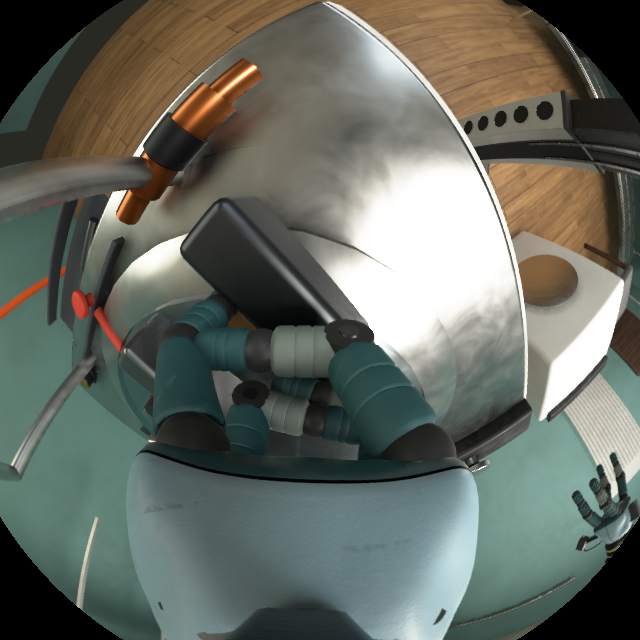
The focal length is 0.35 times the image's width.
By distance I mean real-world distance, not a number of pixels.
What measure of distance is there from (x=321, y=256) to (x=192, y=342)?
117 mm

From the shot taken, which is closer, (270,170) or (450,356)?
(270,170)

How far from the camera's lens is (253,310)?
3.79 inches

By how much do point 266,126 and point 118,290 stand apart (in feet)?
0.690

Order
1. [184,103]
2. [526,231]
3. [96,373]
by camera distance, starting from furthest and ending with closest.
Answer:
[526,231], [96,373], [184,103]

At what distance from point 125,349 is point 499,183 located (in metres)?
1.699

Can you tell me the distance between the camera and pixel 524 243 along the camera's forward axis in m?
0.960

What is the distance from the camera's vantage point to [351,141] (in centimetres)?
13.4

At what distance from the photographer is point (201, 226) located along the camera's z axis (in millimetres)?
76

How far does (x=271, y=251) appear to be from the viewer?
8.5cm

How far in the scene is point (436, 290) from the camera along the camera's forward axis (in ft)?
0.657

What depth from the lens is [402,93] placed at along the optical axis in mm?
107

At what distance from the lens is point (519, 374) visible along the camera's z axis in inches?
10.96

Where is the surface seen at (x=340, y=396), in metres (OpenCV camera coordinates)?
(0.006, 0.023, 0.064)

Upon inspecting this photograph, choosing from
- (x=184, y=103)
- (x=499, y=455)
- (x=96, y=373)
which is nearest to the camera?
(x=184, y=103)

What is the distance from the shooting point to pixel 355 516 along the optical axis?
2.3cm

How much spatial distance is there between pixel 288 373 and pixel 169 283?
0.155 m

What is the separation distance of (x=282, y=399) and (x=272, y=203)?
144 mm

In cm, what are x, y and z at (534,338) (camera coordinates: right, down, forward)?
(90.9, 7.8, 65.1)

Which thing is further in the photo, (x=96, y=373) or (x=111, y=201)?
(x=96, y=373)

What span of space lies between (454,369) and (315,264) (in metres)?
0.212

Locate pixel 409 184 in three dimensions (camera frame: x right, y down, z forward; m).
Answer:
(0.072, -0.110, 0.151)
